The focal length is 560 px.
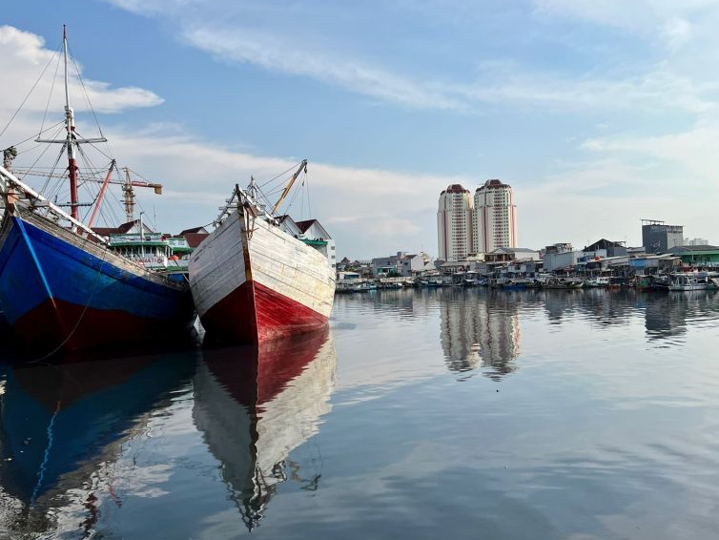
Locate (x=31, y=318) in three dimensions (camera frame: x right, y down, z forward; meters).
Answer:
(-14.03, 2.07, 24.01)

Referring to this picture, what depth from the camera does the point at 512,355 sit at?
21.5 metres

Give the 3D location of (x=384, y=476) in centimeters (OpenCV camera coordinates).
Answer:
(41, 336, 907)

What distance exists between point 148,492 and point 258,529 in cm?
239

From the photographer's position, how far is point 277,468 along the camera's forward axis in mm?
9511

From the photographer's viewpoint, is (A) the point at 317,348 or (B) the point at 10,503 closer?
(B) the point at 10,503

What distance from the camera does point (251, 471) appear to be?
9473 mm

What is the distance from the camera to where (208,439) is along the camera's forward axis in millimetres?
11506

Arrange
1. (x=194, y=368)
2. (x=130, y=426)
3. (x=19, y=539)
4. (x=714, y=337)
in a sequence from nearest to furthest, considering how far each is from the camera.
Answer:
(x=19, y=539) → (x=130, y=426) → (x=194, y=368) → (x=714, y=337)

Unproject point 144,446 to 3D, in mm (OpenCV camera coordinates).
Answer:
(-4340, 3554, 11266)

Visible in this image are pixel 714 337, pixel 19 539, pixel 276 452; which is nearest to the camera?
pixel 19 539

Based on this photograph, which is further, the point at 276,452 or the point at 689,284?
the point at 689,284

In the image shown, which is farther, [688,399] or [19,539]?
[688,399]

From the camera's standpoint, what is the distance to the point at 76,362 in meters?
22.3

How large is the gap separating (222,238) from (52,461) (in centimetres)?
1501

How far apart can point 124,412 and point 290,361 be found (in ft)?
25.8

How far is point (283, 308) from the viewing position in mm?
26954

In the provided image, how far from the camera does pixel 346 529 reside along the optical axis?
726 cm

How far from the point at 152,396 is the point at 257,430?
5.68 m

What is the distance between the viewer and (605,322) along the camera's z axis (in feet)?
107

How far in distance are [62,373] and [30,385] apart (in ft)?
6.26

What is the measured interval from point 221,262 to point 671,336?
20.9m

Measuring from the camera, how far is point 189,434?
11976 mm
